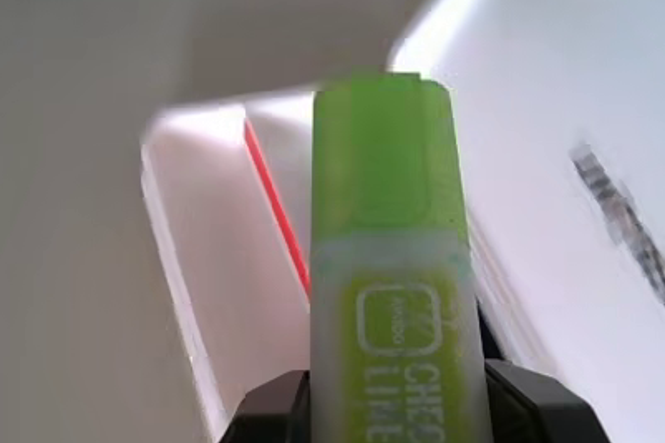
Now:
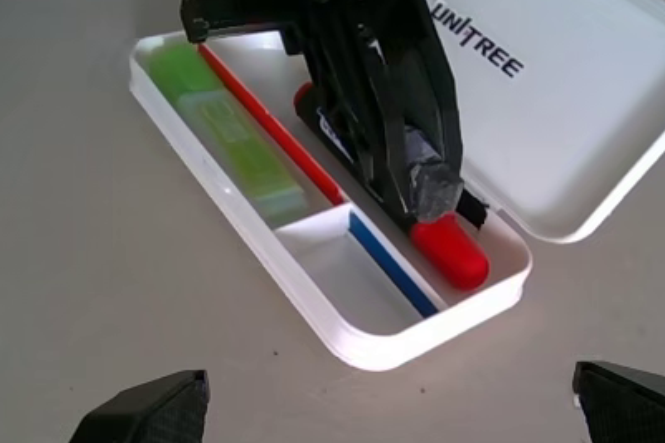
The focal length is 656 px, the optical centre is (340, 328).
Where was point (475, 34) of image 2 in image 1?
[635, 229]
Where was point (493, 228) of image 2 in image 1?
out of view
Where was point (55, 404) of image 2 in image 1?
out of view
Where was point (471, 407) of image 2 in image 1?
out of view
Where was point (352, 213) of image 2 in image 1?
out of view
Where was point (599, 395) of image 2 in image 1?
on the gripper
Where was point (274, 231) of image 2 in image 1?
out of view
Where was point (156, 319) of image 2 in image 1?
out of view
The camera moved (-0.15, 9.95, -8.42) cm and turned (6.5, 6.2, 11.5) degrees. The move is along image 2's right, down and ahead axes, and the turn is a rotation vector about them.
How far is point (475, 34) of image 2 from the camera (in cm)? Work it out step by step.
Same point in image 1: (635, 229)
Lens distortion: small
Corrected for the turn = (635, 229) rotated by (-6.5, -6.2, -11.5) degrees = (533, 259)
Shift in y = 259 - 34 = 225 px
Pixels from centre = 259 - 328 = -69 px
Depth = (focal length * move down - pixels from centre * move ahead) / shift = (656 * 9.95 - (-69) * (-8.42)) / 225 = (6527.2 - 580.98) / 225 = 5946.22 / 225 = 26.4 cm
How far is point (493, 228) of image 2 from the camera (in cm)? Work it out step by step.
Same point in image 1: out of view, so can't triangulate
Depth by eye: about 25.7 cm
